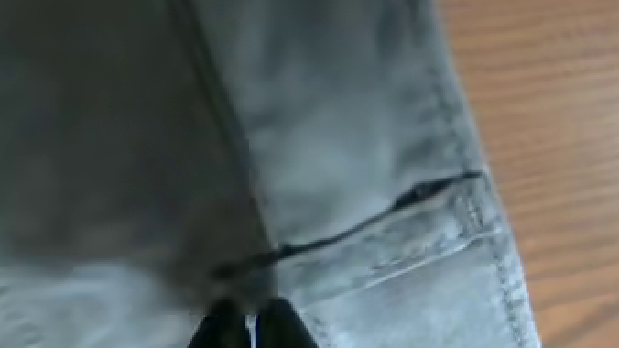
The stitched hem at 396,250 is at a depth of 16.8 cm.
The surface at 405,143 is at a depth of 15.2 cm.
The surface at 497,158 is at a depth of 16.6 cm.
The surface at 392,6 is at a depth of 13.3 cm.
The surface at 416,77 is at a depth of 14.3 cm.
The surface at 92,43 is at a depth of 11.7 cm.
